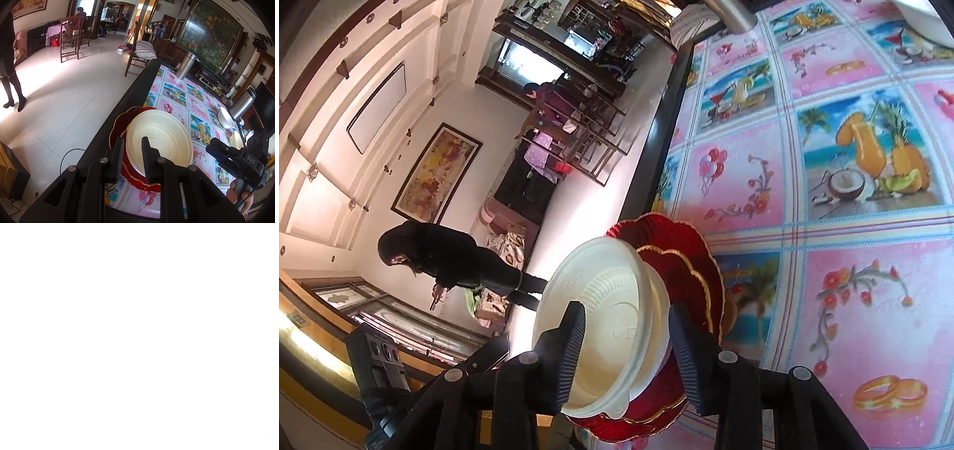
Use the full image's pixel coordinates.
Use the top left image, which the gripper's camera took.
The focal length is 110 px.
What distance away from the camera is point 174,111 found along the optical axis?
378 mm

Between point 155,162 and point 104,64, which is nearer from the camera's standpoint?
point 155,162

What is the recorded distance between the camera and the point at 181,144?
17.5 centimetres

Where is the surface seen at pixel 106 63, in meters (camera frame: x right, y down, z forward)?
(-0.532, -1.002, 1.984)

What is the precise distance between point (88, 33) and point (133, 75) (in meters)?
2.07

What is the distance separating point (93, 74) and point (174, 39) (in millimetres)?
2545

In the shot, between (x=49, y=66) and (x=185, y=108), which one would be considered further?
(x=49, y=66)

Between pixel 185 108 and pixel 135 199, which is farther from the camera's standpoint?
pixel 185 108

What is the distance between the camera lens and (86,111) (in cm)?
116.8

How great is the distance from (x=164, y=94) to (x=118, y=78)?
144.7 centimetres

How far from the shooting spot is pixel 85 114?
113.6cm

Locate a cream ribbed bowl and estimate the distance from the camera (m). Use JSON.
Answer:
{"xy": [159, 137], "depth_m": 0.187}

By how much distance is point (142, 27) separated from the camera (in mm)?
2358

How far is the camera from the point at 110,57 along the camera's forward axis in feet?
7.33

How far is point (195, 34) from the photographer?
210.3 centimetres

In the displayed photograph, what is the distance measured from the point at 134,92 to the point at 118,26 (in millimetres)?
5866

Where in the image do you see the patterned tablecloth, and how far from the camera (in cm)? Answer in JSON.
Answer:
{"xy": [177, 96], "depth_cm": 45.0}

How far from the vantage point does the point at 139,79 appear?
17.61 inches

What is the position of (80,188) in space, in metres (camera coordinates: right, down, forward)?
(-0.037, 0.055, 0.055)
